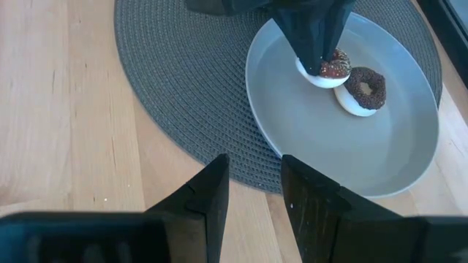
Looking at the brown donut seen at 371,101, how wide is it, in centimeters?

3.8

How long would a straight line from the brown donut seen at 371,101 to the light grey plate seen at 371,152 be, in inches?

1.9

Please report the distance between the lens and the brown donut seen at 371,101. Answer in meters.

0.215

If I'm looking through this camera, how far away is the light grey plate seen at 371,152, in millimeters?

223

